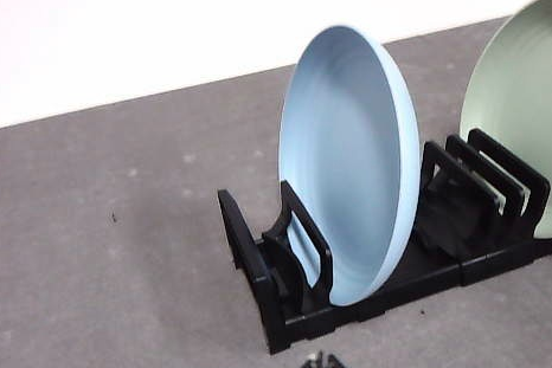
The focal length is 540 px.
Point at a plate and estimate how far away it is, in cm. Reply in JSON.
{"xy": [350, 134], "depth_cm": 40.8}
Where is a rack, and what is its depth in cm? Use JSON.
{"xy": [481, 207], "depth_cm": 45.7}
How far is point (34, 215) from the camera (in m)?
0.546
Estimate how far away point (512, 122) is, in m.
0.494
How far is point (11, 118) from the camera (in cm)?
69.5
